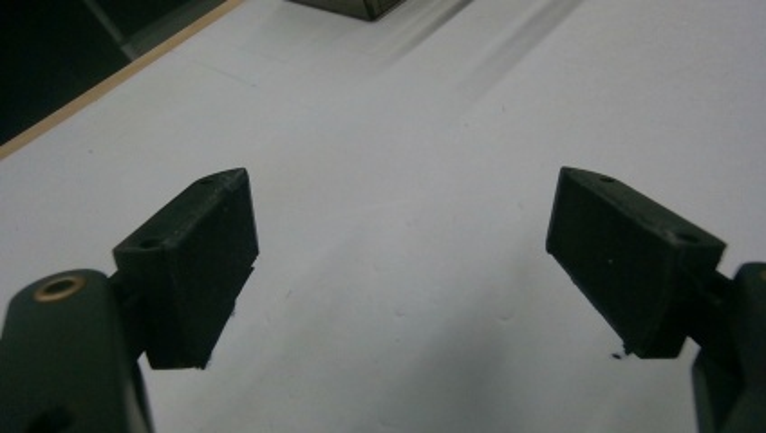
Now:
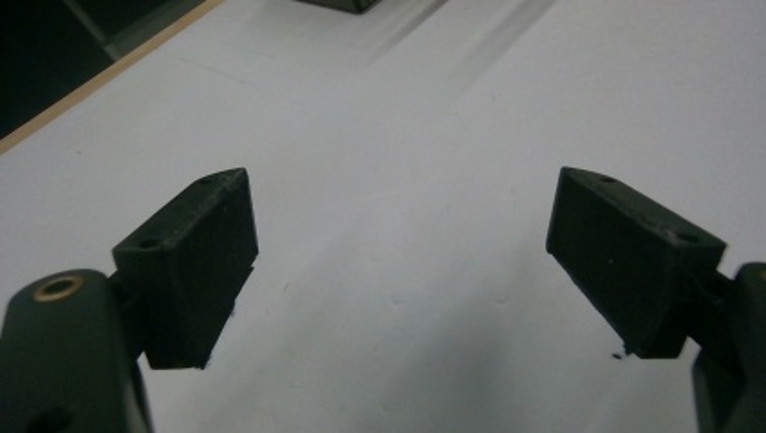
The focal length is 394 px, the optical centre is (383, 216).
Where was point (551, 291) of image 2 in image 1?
[556, 309]
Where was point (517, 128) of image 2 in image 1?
[527, 141]
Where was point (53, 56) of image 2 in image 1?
[72, 55]
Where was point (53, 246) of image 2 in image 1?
[61, 243]
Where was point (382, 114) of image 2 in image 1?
[391, 122]
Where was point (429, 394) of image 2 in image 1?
[427, 409]
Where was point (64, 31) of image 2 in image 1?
[83, 30]
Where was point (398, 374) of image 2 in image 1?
[397, 387]
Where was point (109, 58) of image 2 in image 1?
[126, 58]
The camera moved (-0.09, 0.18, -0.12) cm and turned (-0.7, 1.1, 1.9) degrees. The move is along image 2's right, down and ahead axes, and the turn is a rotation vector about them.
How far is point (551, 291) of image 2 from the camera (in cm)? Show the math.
Same point in image 1: (556, 309)
Lens distortion: small
Corrected for the turn = (556, 309) rotated by (0.7, -1.1, -1.9) degrees = (549, 298)
Shift in y = 298 - 291 = 7 px, too small to triangulate
Depth by eye ~ 13.1 cm
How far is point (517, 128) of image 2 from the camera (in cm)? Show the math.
Same point in image 1: (527, 141)
Lens distortion: small
Corrected for the turn = (527, 141) rotated by (0.7, -1.1, -1.9) degrees = (516, 132)
Shift in y = 132 - 128 = 4 px, too small to triangulate
Depth by eye ~ 18.1 cm
